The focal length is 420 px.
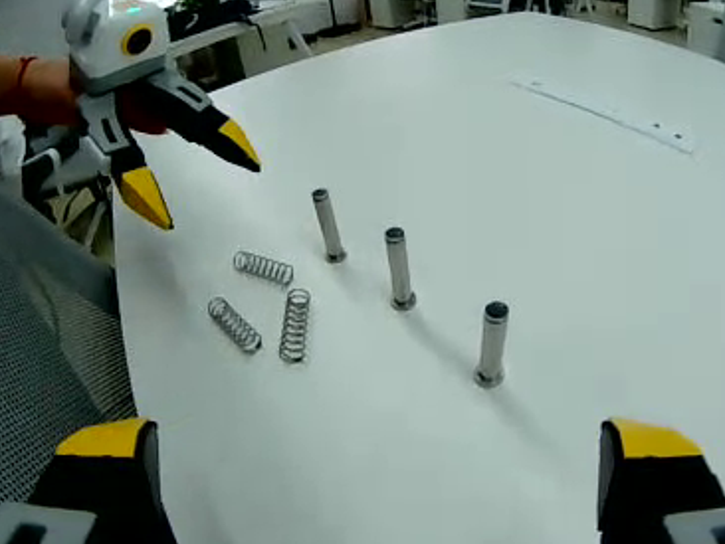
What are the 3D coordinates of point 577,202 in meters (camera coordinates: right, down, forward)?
(0.188, -0.058, 0.328)

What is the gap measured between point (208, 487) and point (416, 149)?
375 mm

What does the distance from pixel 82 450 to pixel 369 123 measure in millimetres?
491

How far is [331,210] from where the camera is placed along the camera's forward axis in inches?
11.56

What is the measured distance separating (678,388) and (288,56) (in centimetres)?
313.7

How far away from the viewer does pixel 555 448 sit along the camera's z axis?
187 mm

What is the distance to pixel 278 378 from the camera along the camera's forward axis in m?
0.250

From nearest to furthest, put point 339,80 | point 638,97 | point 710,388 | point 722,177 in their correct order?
point 710,388 < point 722,177 < point 638,97 < point 339,80

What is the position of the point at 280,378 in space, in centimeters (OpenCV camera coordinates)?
(-5.1, 6.7, 25.0)

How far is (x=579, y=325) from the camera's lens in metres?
0.239

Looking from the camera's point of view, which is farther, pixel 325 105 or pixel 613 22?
pixel 613 22

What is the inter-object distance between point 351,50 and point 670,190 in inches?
29.36

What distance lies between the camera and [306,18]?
4.202 meters

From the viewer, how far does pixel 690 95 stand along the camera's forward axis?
475mm

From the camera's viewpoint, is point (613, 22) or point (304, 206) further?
point (613, 22)

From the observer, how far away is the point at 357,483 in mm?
194

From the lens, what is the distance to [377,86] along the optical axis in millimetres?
618

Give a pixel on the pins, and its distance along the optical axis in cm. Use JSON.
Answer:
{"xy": [397, 266], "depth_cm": 25.2}
